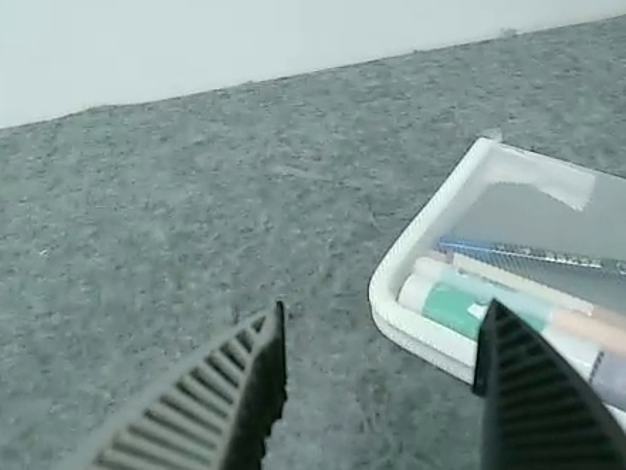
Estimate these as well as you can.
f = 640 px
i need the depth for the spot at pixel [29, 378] ~29.6 centimetres
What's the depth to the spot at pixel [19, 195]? ~39.3 centimetres
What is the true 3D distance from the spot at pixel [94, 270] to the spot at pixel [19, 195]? ~9.3 centimetres
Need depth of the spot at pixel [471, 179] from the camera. ~33.7 centimetres
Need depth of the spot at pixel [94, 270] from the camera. ~33.9 centimetres
